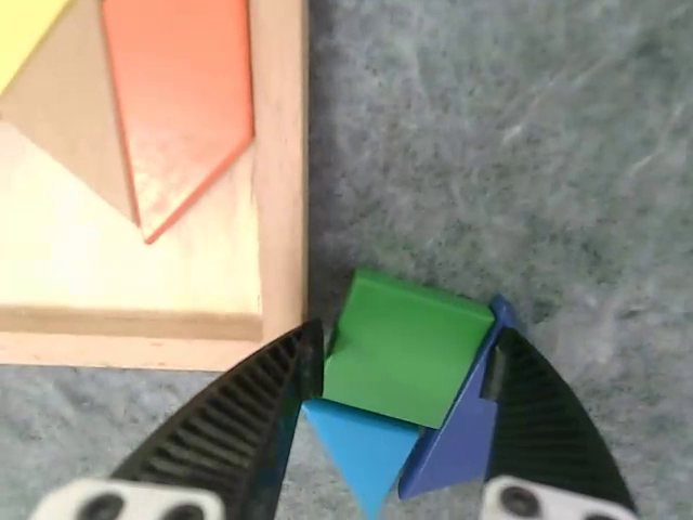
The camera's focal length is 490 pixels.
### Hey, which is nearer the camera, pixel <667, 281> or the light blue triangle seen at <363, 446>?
pixel <667, 281>

